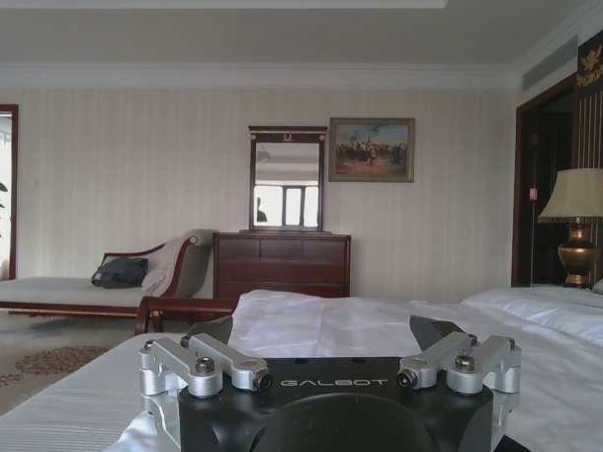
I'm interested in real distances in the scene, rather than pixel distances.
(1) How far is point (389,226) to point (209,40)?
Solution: About 228.5 centimeters.
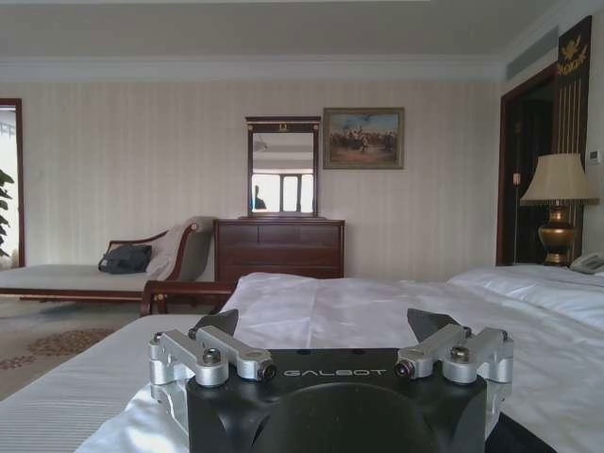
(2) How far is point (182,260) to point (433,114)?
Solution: About 275.0 centimeters.
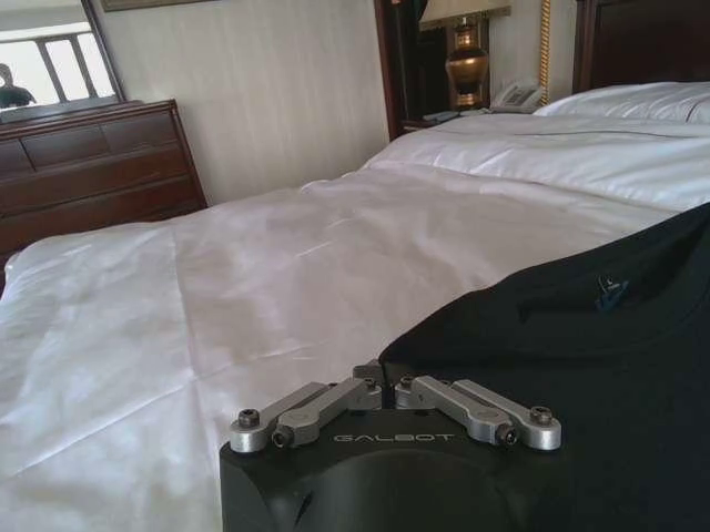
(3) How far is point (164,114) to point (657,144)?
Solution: About 232.7 centimeters.
